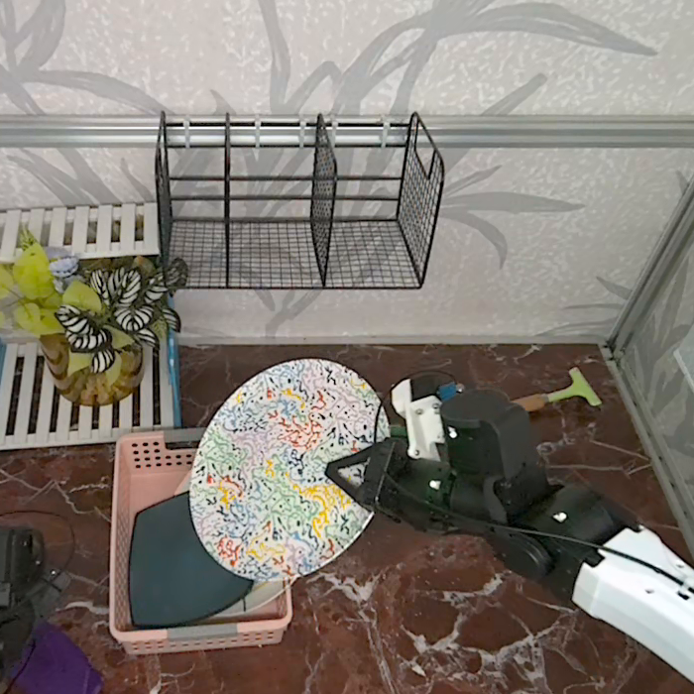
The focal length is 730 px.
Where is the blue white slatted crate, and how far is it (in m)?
(5, 397), 1.141 m
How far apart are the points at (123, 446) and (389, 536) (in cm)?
38.6
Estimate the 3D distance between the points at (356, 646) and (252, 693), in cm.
14.1
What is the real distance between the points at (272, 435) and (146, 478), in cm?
29.3
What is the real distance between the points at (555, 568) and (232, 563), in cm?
34.2
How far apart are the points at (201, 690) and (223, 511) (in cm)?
22.5
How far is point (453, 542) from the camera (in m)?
0.995
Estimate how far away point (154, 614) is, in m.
0.914
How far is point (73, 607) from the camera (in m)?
0.935
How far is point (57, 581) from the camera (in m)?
0.815
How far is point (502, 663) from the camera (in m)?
0.889
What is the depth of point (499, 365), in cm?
120.7
